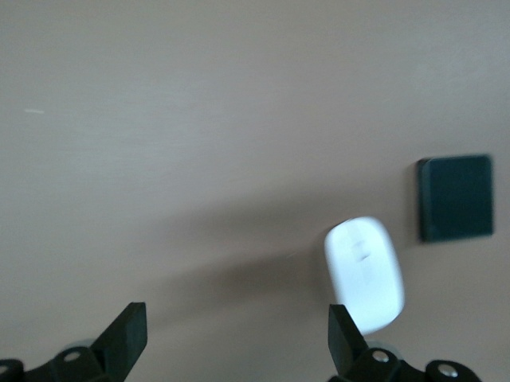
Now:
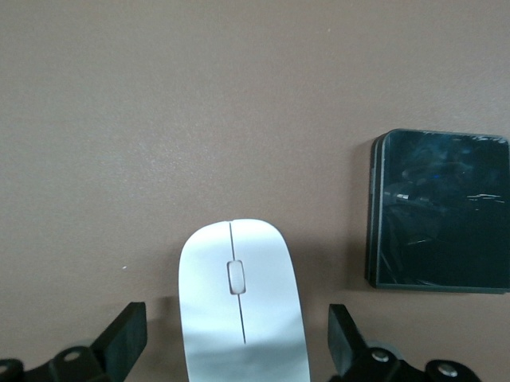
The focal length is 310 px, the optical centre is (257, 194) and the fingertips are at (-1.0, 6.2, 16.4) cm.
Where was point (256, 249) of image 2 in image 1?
[371, 234]
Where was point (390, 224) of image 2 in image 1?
[434, 210]
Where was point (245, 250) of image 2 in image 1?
[366, 235]
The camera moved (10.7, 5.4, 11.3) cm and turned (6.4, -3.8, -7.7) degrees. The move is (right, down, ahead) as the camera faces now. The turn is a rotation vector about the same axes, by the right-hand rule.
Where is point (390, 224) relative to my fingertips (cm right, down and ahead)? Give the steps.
Match in image 1: (434, 210)
Lens distortion: small
Corrected for the turn = (434, 210) rotated by (-6.4, 3.8, 7.7) degrees = (459, 273)
Disparity in x = 459 - 390 = 69 px
Pixels from centre = 459 - 257 = 202 px
Depth = (focal length * move right - pixels from centre * move ahead) / disparity = (310 * 10.7 - 202 * 11.3) / 69 = (3317 - 2282.6) / 69 = 1034.4 / 69 = 15.0 cm
Right of the camera = (x - centre x) * depth / focal length = (390 - 257) * 15.0 / 310 = 6.4 cm
Down from the camera = (y - centre y) * depth / focal length = (224 - 194) * 15.0 / 310 = 1.5 cm
Offset = (right, down, depth) - fingertips = (6.4, 1.5, 15.0) - (-1.0, 6.2, 16.4) = (7.4, -4.7, -1.4) cm
Between the fingers? no
